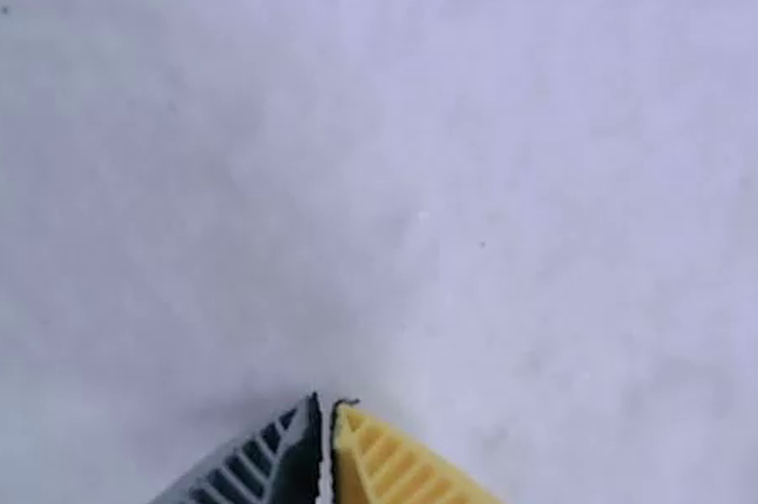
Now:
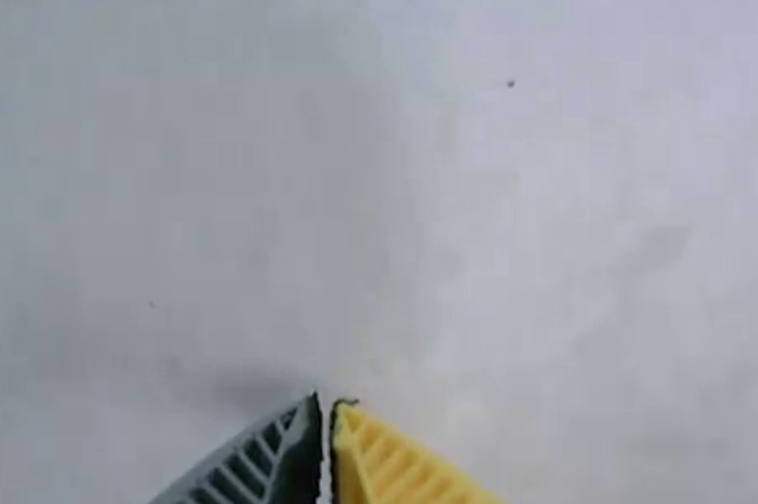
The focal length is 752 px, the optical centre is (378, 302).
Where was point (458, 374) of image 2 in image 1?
[118, 327]
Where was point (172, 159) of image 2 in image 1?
out of view
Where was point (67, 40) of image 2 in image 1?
out of view
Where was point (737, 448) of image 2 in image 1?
[429, 303]
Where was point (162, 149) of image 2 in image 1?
out of view
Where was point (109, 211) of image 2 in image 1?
out of view
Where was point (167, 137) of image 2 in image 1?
out of view
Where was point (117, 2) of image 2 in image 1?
out of view
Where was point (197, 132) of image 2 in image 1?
out of view
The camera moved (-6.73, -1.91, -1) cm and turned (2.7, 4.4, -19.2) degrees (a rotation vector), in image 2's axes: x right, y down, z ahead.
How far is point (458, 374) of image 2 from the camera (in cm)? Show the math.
Same point in image 1: (118, 327)
Lens distortion: small
With the camera's turn undone = (118, 327) rotated by (-2.7, -4.4, 19.2) degrees = (53, 264)
Shift in x = 53 - 458 = -405 px
Pixels from centre = 53 - 378 = -325 px
Depth = (focal length * move right - pixels from centre * move ahead) / shift = (752 * (-6.73) - (-325) * (-1)) / (-405) = (-5060.96 - 325) / (-405) = -5385.96 / (-405) = 13.3 cm
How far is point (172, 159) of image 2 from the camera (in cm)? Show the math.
Same point in image 1: out of view, so can't triangulate
Depth: about 12.7 cm
